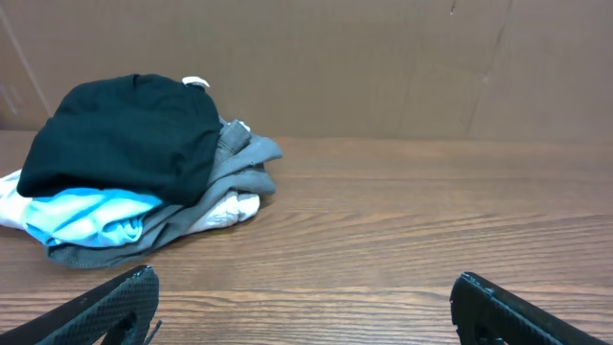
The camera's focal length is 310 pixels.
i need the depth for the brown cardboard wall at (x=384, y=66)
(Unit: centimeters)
55.4 centimeters
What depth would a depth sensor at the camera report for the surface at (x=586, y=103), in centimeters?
61.2 centimeters
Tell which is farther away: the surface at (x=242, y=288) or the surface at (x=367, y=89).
The surface at (x=367, y=89)
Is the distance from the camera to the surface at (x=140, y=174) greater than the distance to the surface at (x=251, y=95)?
No
